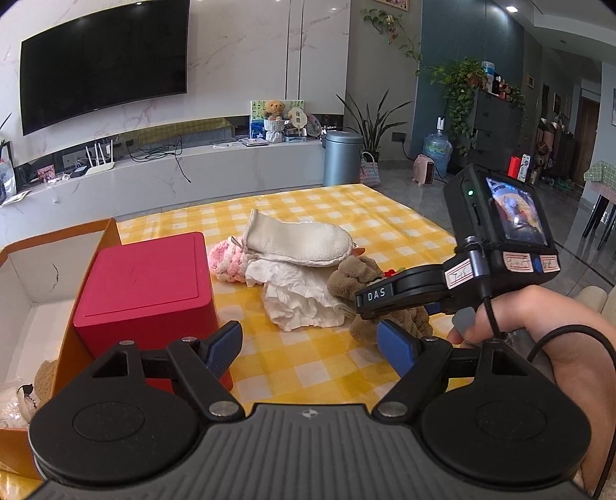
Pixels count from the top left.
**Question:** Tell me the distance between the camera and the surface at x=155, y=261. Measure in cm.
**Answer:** ~21.8 cm.

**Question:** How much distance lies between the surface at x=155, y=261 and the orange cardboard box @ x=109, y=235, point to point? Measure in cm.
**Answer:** ~11.0 cm.

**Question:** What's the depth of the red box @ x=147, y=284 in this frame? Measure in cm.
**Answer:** ~19.3 cm.

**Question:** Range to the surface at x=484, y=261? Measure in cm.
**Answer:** ~13.4 cm.

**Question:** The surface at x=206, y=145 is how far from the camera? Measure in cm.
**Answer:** ~167.6 cm.

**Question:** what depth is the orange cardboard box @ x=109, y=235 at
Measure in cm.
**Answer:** ~26.6 cm.

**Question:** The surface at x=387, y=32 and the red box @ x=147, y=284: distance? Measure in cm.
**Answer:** ~245.9 cm.

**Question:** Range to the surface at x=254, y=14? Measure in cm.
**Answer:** ~131.8 cm.

